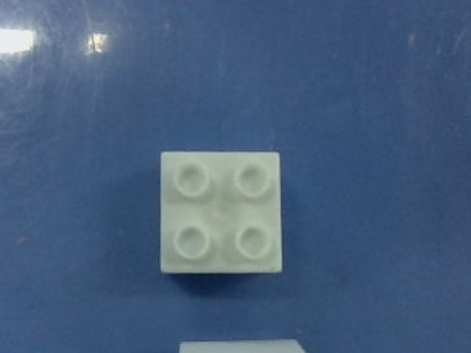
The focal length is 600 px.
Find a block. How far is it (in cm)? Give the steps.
Position in the image: (220, 209)
Opposite edges: (161, 212), (280, 212)
Span in the image = 280 - 161 = 119 px
Real span ≈ 3.1 cm
Distance = focal length * real span / span in the image = 600 * 3.1 / 119 = 15.6 cm
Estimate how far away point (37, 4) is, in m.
0.179
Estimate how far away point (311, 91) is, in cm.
18.2
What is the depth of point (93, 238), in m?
0.173
